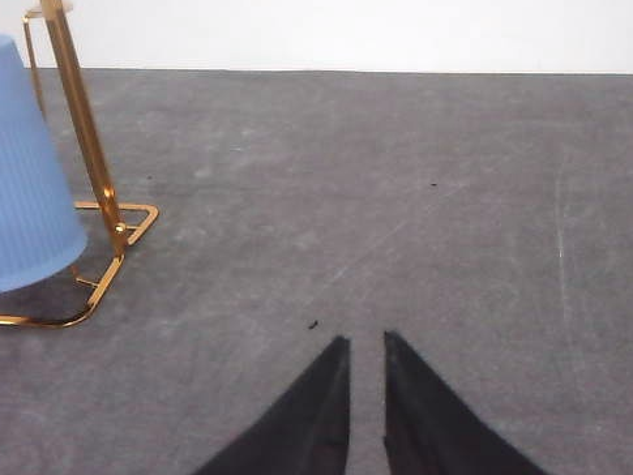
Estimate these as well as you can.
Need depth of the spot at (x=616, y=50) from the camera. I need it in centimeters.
Approximately 63.5 centimeters.
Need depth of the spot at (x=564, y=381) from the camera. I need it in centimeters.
Approximately 27.6 centimeters.
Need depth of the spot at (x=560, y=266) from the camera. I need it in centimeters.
Approximately 35.2 centimeters.
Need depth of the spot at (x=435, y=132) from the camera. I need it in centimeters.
Approximately 53.4 centimeters.
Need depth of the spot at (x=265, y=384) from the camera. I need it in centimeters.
Approximately 28.8 centimeters.
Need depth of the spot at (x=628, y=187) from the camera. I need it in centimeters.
Approximately 43.1 centimeters.
